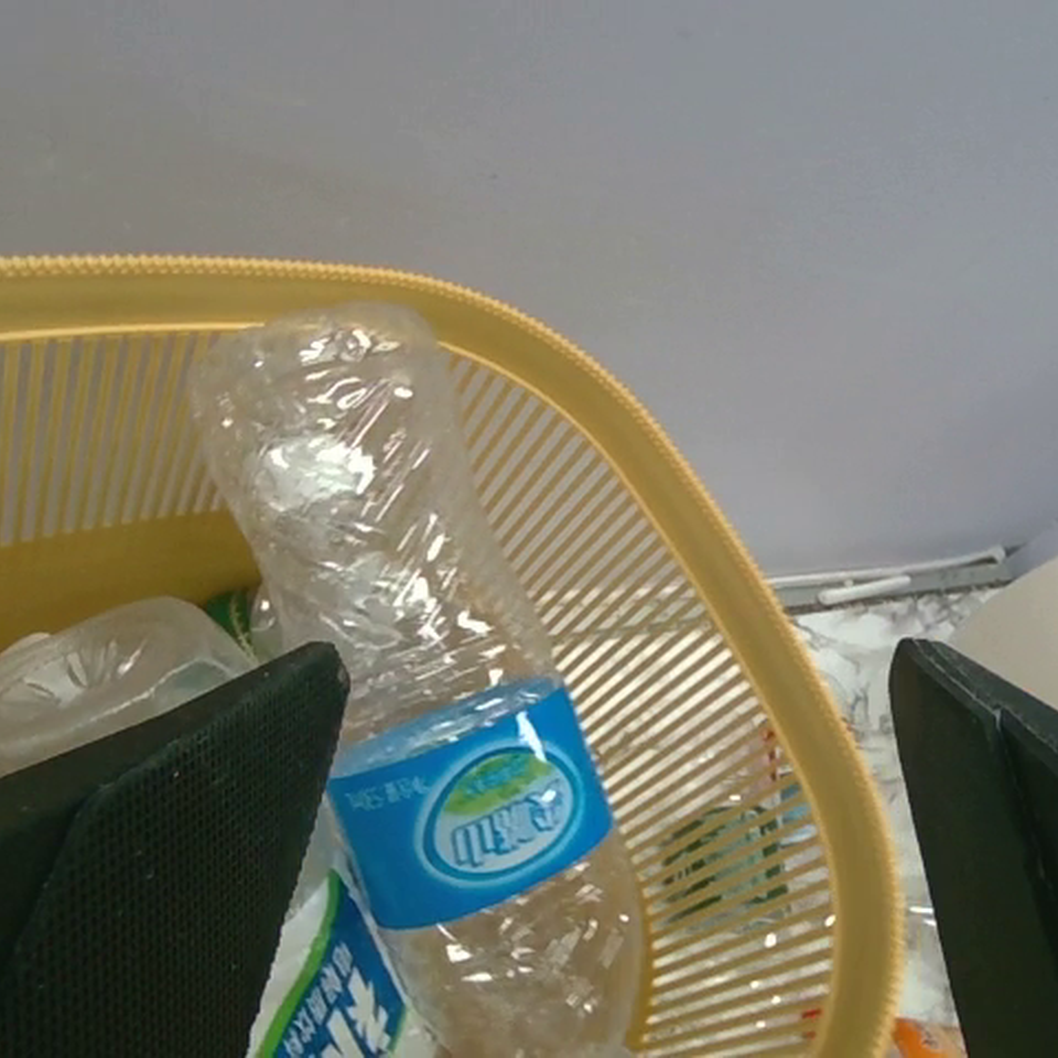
Longest side of the blue label located at (474, 816) — how long in cm? Roughly is fine. Return JSON.
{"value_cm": 6}

What's the z-distance of the blue-labelled bottle from the camera in cm? Roughly is fine. Return JSON.
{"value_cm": 22}

Find the distance between the blue label located at (474, 816) and the camera. I need it in cm. Roughly is fine. Return JSON.
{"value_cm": 21}

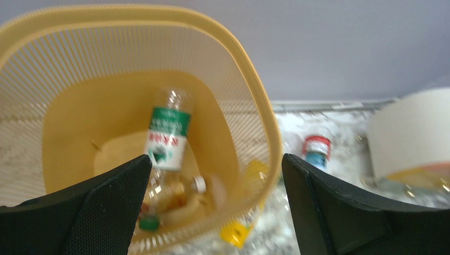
Longest side of the green-and-white label located at (169, 124) — how long in cm? Roughly is fine. Return JSON.
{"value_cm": 9}

What's the z-distance of the green-and-white label located at (169, 124) from the camera in cm? Roughly is fine. Return JSON.
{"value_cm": 35}

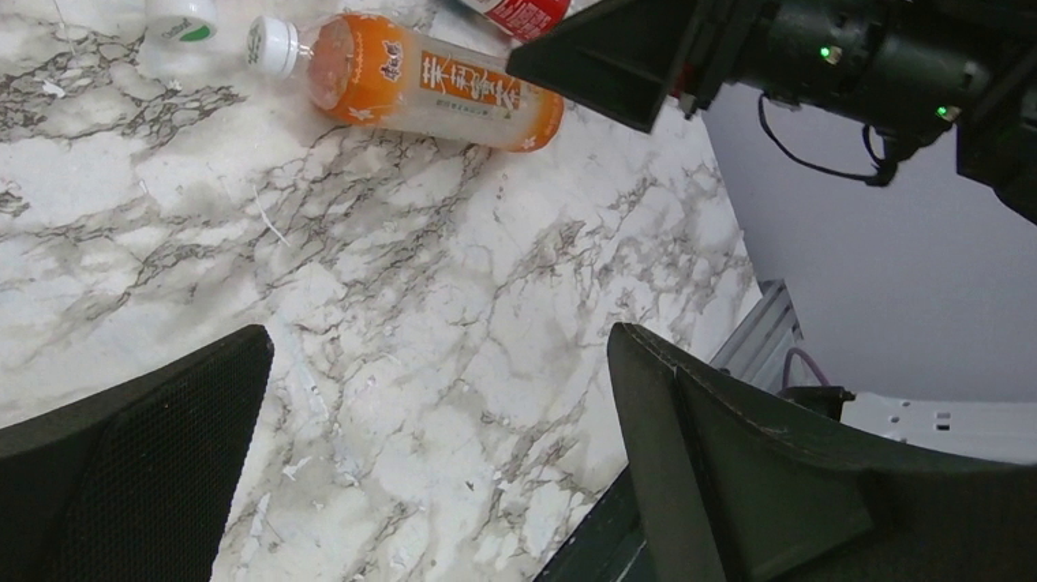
What's the z-distance of the orange label located at (455, 78) from the camera in cm? Roughly is fine. Return JSON.
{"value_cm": 36}

